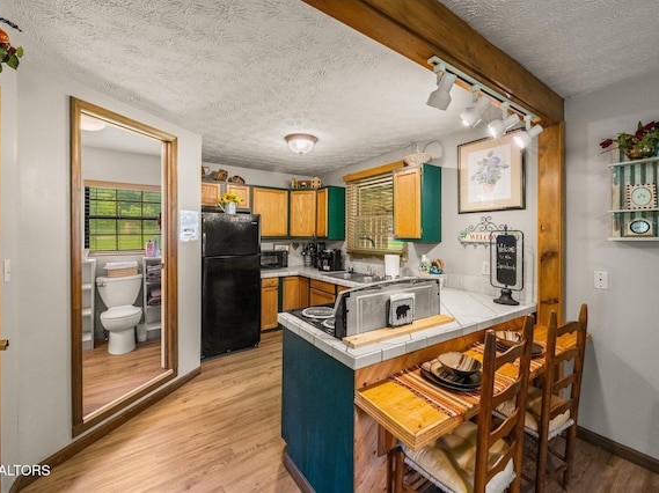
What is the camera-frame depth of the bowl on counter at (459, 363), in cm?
140.4
